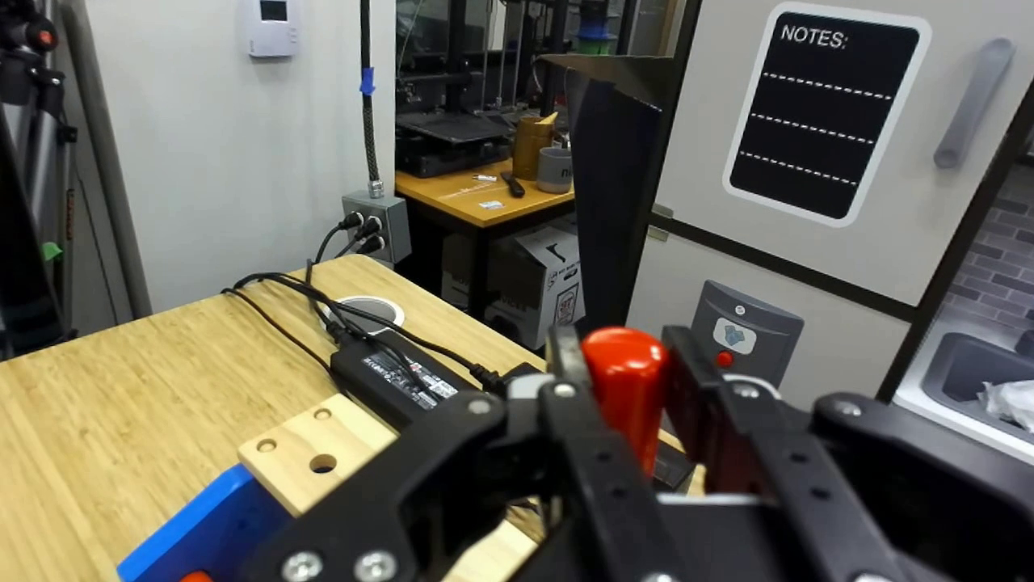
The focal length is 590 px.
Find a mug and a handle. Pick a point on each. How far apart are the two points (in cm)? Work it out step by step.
Mug: at (554, 156), depth ≈ 134.6 cm
Handle: at (999, 49), depth ≈ 42.8 cm
Offset in the image plane ≈ 29.5 cm
Depth offset = 134.6 - 42.8 = 91.8 cm
Total distance = √(offset in the image plane² + depth offset²) = √(29.5² + 91.8²) = 96.4 cm
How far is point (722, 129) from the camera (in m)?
0.594
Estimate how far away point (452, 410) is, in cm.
11.8
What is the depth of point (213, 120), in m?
0.991
